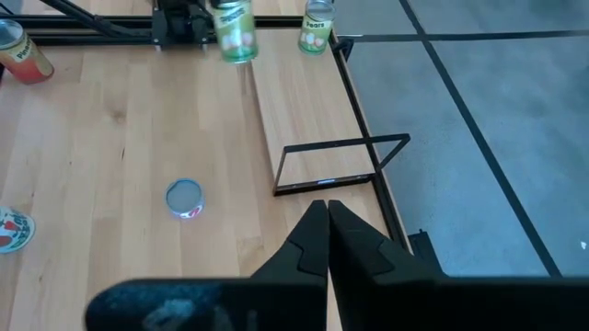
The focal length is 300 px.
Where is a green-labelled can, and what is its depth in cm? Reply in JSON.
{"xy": [237, 37], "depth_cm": 49.3}
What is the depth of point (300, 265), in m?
0.060
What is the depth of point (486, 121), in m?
1.942
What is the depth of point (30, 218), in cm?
49.1
